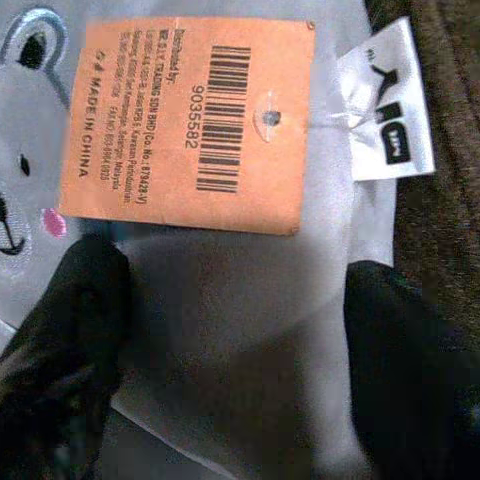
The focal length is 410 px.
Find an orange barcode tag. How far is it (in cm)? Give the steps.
Pixel: (195, 123)
Endpoints: (70, 111), (307, 128)
Size in the image = √((307 − 70)² + (128 − 111)²) = 238 px
True size ≈ 4.9 cm
Distance = focal length × true size ÷ size in the image = 410 × 4.9 ÷ 238 = 8.4 cm
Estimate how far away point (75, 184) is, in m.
0.09
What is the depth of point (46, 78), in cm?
9.6
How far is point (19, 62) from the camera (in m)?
0.10
